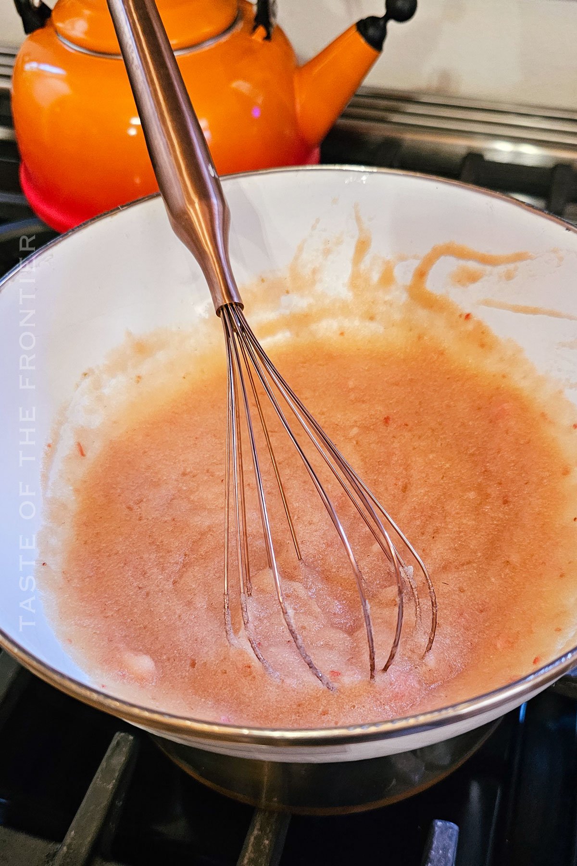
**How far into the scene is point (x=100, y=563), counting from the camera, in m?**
0.496 metres

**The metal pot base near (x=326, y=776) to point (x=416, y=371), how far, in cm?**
25.8 centimetres

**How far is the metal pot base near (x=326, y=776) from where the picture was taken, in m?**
0.432 metres

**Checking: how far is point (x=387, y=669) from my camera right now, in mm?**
433 millimetres

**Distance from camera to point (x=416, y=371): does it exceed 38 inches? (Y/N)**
N

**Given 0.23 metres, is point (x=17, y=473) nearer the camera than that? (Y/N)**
N

